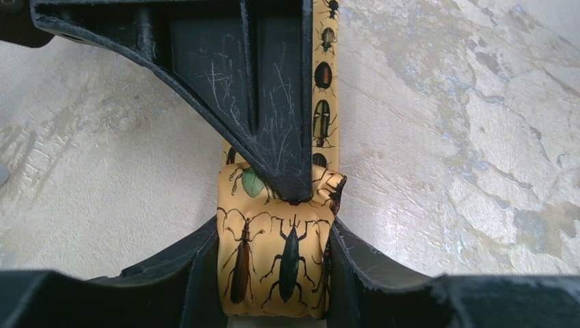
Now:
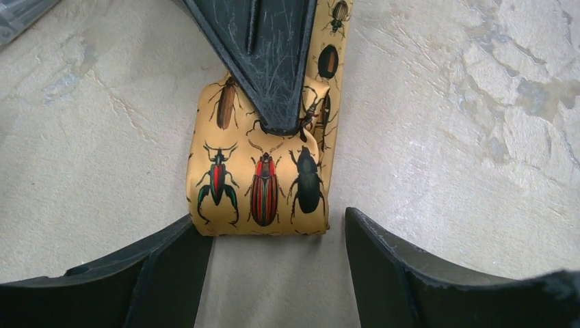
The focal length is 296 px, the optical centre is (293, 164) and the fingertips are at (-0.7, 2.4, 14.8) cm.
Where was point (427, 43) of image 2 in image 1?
[408, 184]
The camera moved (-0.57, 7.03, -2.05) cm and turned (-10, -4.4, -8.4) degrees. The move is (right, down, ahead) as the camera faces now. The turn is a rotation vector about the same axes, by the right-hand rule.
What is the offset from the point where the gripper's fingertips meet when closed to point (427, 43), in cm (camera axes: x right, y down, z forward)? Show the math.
Match in image 1: (408, 184)
Lens distortion: small
With the camera's turn undone = (408, 184) rotated by (10, 4.4, 8.4) degrees = (434, 151)
Parallax in y = 151 - 43 = 108 px
Pixels from centre = 151 - 164 = -13 px
Depth = (focal length * move down - pixels from centre * move ahead) / parallax = (296 * 7.03 - (-13) * (-2.05)) / 108 = (2080.88 - 26.65) / 108 = 2054.23 / 108 = 19.0 cm
Right of the camera = (x - centre x) * depth / focal length = (427 - 293) * 19.0 / 296 = 8.6 cm
Down from the camera = (y - centre y) * depth / focal length = (43 - 164) * 19.0 / 296 = -7.8 cm
Offset = (right, down, depth) - fingertips = (8.6, -7.8, 19.0) - (-0.7, 2.4, 14.8) = (9.3, -10.2, 4.2) cm
Between the fingers? no
